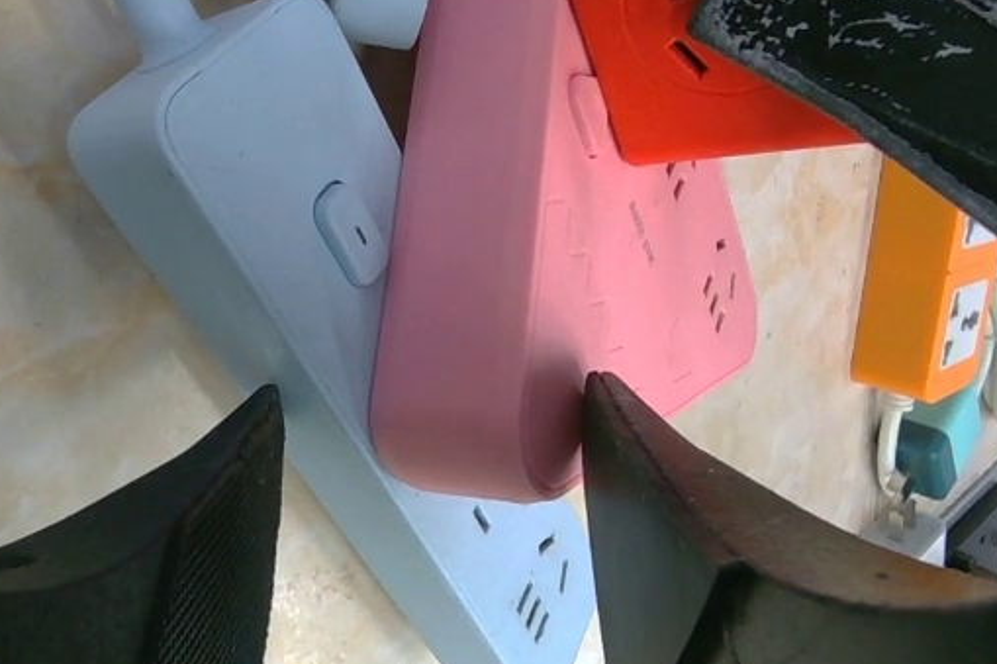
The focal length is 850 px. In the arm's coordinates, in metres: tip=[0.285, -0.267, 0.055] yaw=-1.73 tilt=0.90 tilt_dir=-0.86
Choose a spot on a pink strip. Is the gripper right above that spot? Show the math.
Pink strip: pixel (555, 267)
Going straight down, the gripper lands at: (438, 396)
Gap right in the image ≈ 0.010 m
Gap up in the image ≈ 0.024 m
Image right, in the arm's axes = (cos(yaw), sin(yaw)) = (cos(-1.73), sin(-1.73)) = (-0.159, -0.987)
Image up, in the arm's axes = (-sin(yaw), cos(yaw)) = (0.987, -0.159)
Move = gap right × image right + gap up × image up = 0.010 × (-0.159, -0.987) + 0.024 × (0.987, -0.159) = (0.022, -0.014) m
Goal = tip + move = (0.285, -0.267) + (0.022, -0.014) = (0.307, -0.281) m
Length of the move = √(0.022² + (-0.014)²) = 0.026 m
Lined up (within 0.02 m)? 0.026 ≥ 0.02, so no
